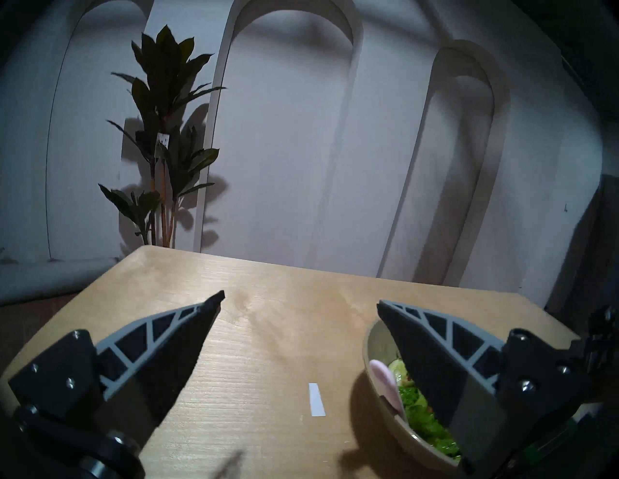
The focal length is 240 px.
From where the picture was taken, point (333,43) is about 57.6 in away.
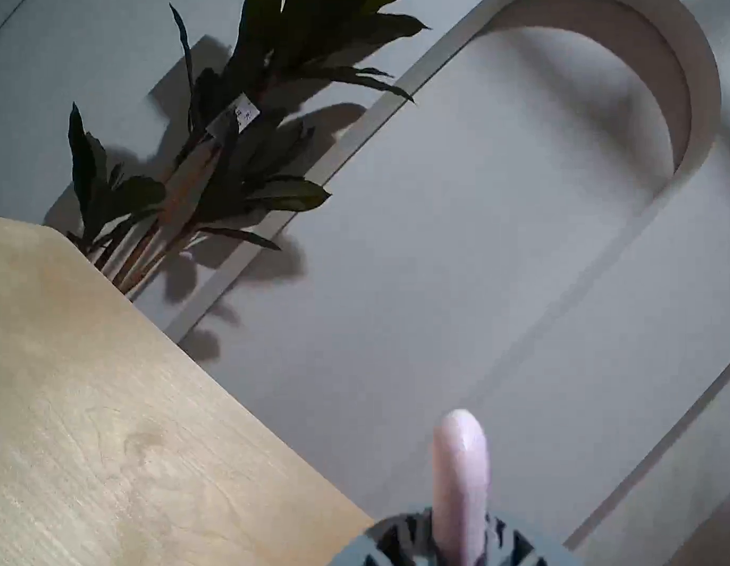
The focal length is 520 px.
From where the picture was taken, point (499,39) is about 70.6 in away.
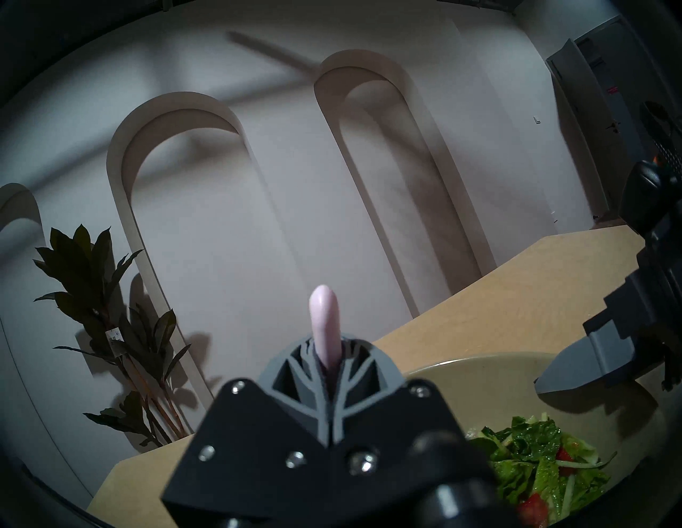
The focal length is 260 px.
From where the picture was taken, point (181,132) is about 61.9 in away.
